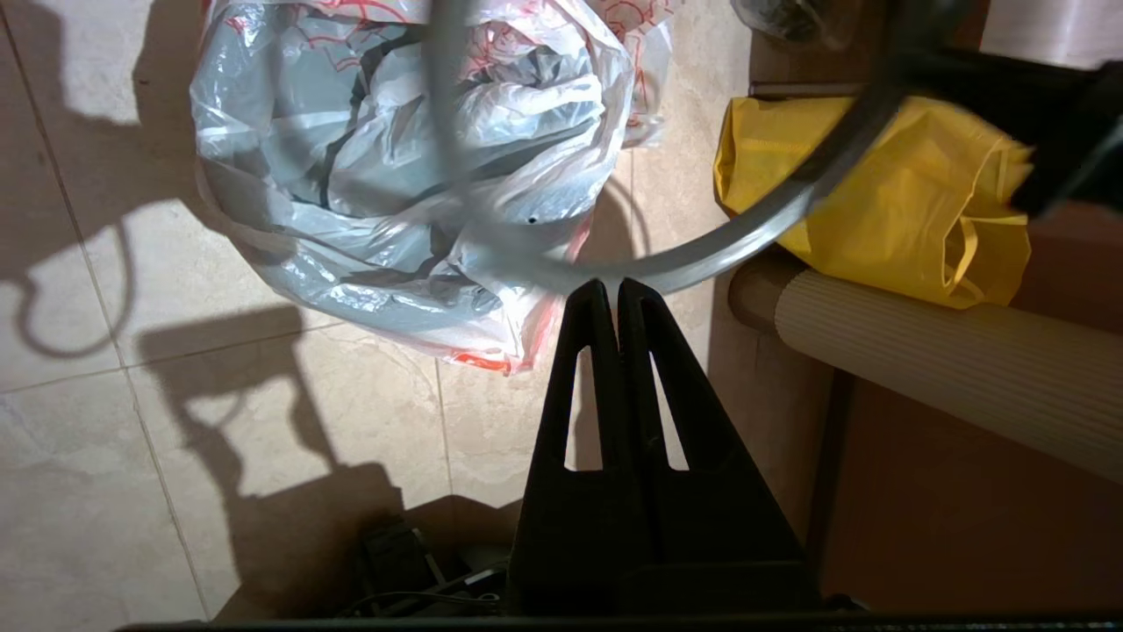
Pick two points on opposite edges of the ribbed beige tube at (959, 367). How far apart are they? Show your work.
True span: about 13.9 cm
Edges: (943, 410), (984, 305)
Span in the image = sqrt((984 - 943)^2 + (410 - 305)^2) = 113 px
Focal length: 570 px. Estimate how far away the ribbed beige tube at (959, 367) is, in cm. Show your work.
Distance from the camera = focal length * true span / span in the image = 570 * 13.9 / 113 = 70.1 cm
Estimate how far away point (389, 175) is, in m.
0.461
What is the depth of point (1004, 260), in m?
0.711
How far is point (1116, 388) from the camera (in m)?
0.578
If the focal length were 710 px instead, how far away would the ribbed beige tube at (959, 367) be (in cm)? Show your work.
Distance from the camera = focal length * true span / span in the image = 710 * 13.9 / 113 = 87.3 cm
